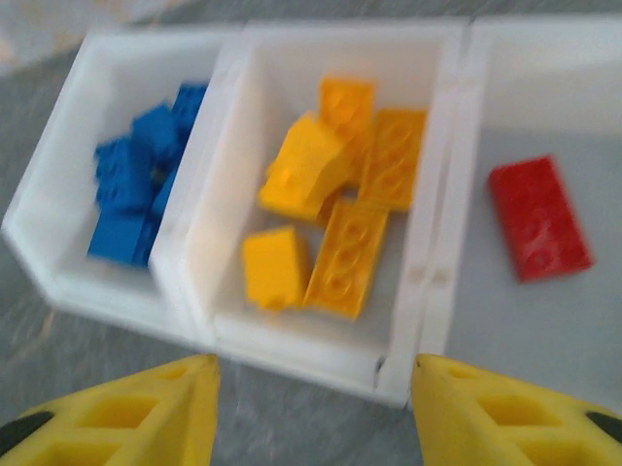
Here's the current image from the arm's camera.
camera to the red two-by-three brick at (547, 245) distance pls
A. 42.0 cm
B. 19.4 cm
B
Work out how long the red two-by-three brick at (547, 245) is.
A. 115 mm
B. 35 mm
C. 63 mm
C
